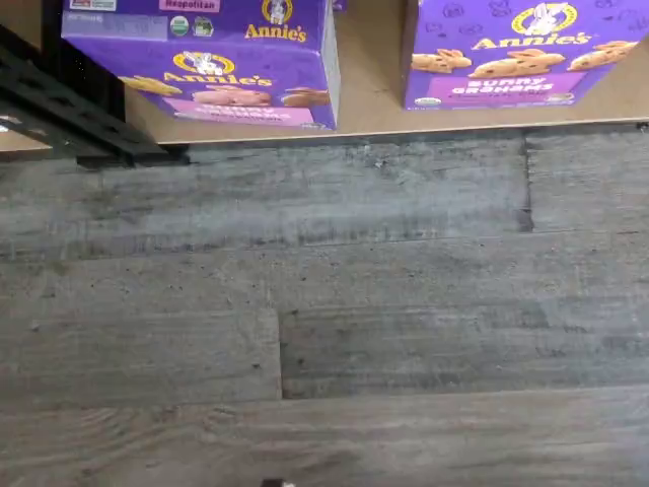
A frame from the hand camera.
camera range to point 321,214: 0.58m
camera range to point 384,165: 0.58m
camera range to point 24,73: 0.34m
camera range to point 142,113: 0.52m
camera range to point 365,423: 0.56m
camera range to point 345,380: 0.57m
